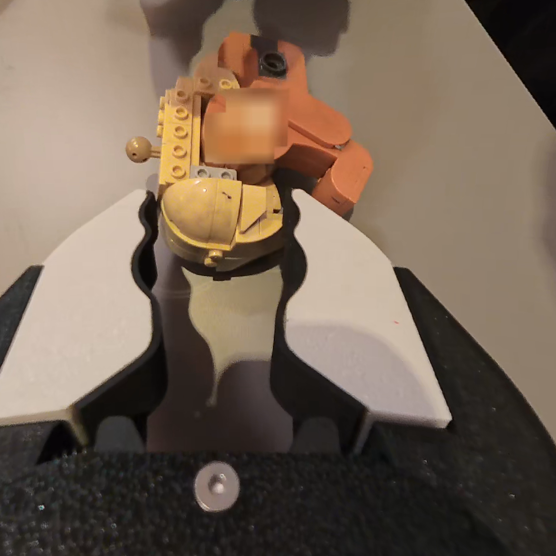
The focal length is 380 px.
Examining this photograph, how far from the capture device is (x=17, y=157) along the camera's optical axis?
0.505 ft

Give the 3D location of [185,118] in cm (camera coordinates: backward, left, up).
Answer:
(-12.5, 3.3, 5.7)

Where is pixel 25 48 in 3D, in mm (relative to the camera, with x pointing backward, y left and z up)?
(-163, 127, 116)

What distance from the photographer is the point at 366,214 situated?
0.176 meters

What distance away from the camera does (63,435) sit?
0.061m

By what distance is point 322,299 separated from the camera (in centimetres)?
8.6

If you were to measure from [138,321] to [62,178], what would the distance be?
118 mm

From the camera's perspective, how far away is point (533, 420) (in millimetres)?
71

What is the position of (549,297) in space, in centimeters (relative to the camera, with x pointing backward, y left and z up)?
(-18.1, -11.1, -0.5)

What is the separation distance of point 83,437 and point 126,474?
1.7 cm

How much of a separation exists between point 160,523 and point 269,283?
0.389 feet

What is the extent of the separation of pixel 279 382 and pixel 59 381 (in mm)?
40

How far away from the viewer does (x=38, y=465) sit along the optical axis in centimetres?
5.4

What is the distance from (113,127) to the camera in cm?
16.4

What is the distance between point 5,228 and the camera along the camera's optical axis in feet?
0.487

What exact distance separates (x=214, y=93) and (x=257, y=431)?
126 mm

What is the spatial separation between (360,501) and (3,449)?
0.050m

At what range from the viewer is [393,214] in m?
0.178
